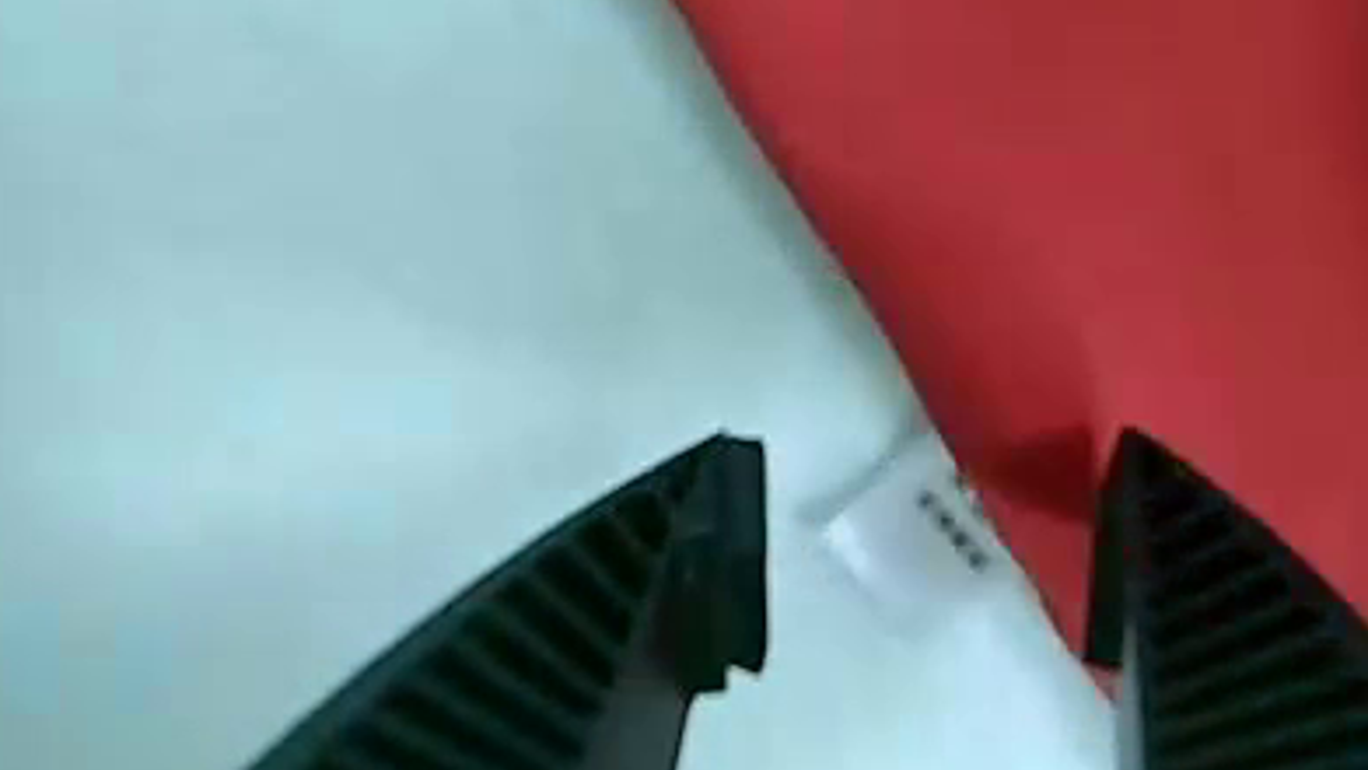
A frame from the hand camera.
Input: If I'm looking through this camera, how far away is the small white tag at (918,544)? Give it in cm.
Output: Approx. 14.1 centimeters
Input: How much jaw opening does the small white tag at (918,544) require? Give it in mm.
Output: Approx. 14 millimeters
